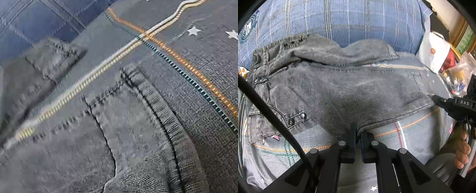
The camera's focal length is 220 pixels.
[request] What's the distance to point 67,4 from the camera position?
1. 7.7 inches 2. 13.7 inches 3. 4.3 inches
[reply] 2
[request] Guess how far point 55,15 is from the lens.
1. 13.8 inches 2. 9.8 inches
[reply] 1
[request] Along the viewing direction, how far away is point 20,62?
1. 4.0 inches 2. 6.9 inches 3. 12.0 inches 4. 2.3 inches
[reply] 3
